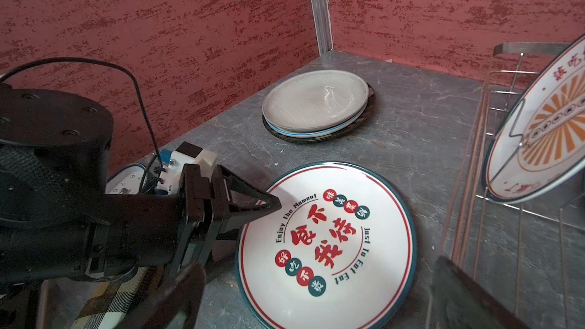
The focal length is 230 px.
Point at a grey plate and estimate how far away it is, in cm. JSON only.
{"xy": [317, 99], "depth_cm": 47.9}
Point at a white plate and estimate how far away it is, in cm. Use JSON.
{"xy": [326, 257], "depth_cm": 26.1}
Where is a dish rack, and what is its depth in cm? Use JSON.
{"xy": [565, 274], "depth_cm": 21.3}
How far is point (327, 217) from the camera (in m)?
0.299
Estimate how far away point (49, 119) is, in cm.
13.6
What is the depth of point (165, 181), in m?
0.245
